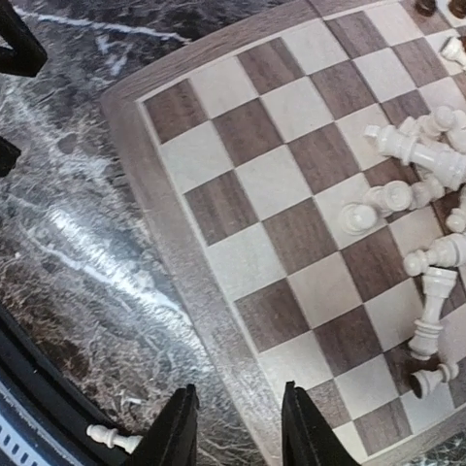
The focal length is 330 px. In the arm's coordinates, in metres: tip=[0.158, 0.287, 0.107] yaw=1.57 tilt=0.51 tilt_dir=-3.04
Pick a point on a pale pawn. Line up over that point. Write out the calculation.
Pale pawn: at (453, 52)
Spot straight below the gripper: (248, 342)
Error right in the image ≈ 0.125 m
Error up in the image ≈ 0.161 m
Image right, in the arm's axes = (cos(yaw), sin(yaw)) = (cos(1.57), sin(1.57)) = (0.001, 1.000)
Image up, in the arm's axes = (-sin(yaw), cos(yaw)) = (-1.000, 0.001)
Move = error right · image right + error up · image up = 0.125 · (0.001, 1.000) + 0.161 · (-1.000, 0.001) = (-0.161, 0.125) m
Target = tip + move = (0.158, 0.287) + (-0.161, 0.125) = (-0.003, 0.412) m
Distance to move = √((-0.161)² + 0.125²) = 0.204 m
Already lined up (within 0.02 m)? 0.204 ≥ 0.02, so no
